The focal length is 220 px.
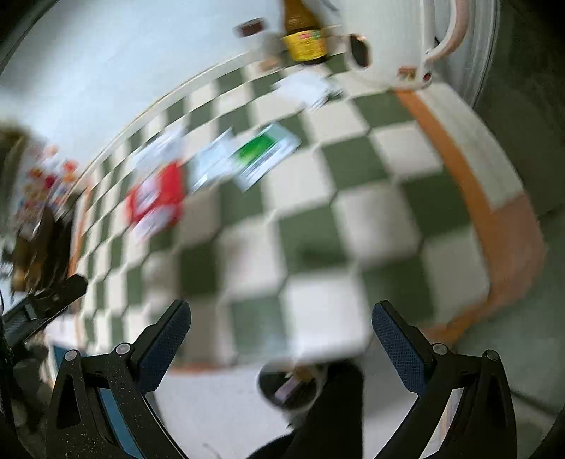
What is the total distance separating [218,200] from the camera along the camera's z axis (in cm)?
30.5

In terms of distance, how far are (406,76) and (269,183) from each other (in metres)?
0.28

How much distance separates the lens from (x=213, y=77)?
40.9cm

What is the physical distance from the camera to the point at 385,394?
0.77 m

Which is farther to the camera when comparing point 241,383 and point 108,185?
point 241,383

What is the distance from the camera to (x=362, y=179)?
24.3 centimetres

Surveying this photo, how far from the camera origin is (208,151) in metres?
0.34

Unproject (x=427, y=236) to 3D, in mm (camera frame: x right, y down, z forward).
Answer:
(160, -5, 201)

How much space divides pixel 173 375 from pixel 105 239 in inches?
47.14

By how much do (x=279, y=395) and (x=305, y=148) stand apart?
87.4 centimetres

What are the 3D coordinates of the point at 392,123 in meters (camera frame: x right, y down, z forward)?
(0.158, -0.166, 0.248)

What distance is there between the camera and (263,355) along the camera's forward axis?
227 mm

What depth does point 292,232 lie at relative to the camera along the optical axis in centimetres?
25.5

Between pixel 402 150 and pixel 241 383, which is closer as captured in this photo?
pixel 402 150

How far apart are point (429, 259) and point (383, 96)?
0.854 ft

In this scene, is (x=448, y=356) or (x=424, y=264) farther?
(x=424, y=264)

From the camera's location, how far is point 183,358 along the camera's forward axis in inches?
10.19

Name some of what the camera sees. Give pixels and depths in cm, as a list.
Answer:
- green packet (265,155): 29.9 cm
- grey trash bin (293,387): 75.2 cm
- red packet (159,198): 35.0 cm
